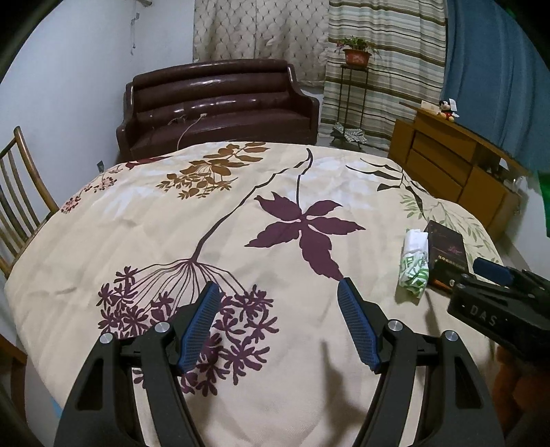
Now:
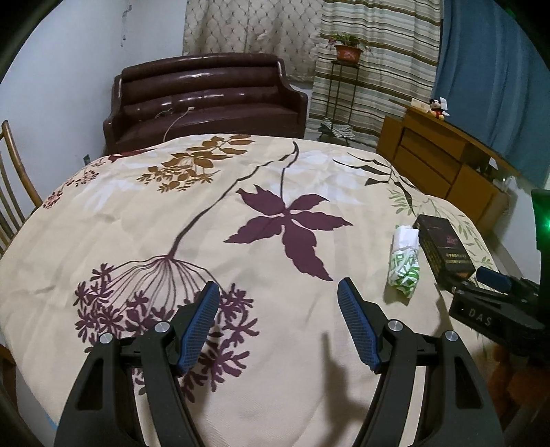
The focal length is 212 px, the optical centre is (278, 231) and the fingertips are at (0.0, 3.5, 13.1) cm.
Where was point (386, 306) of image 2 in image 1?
[396, 306]
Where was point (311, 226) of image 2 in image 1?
[326, 230]
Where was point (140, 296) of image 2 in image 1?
[165, 297]
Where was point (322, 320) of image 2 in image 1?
[335, 319]
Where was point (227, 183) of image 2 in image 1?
[245, 190]
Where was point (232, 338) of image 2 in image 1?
[253, 335]
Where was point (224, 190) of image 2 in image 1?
[243, 197]
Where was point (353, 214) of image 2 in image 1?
[365, 219]
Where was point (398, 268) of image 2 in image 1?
[408, 270]
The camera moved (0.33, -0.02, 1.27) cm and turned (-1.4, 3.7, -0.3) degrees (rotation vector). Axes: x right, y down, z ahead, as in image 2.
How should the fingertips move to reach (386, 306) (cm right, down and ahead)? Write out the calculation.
In image 1: (396, 306)
Lens distortion: too large to triangulate
Depth by eye ~ 15.1 cm
Right of the camera ~ 9.0 cm
Down from the camera ~ 6.3 cm
From the fingertips = (right, down, depth) - fingertips = (9.0, 6.3, 15.1) - (0.0, 3.5, 13.1) = (9.0, 2.8, 2.0) cm
Would closing now pinch that exact spot? no
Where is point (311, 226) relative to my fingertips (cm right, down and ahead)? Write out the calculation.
In image 1: (326, 230)
Lens distortion: small
With the camera's turn undone = (326, 230) rotated by (1.4, -3.7, 0.3) degrees = (312, 225)
Shift in x = 312 - 311 = 1 px, too small to triangulate
Depth by eye ~ 21.2 cm
Right of the camera = (x - centre x) * depth / focal length = (311 - 278) * 21.2 / 212 = 3.3 cm
Down from the camera = (y - centre y) * depth / focal length = (226 - 231) * 21.2 / 212 = -0.5 cm
From the fingertips = (right, down, depth) - fingertips = (3.3, -0.5, 21.2) - (0.0, 3.5, 13.1) = (3.3, -4.0, 8.1) cm
Would closing now pinch that exact spot? no
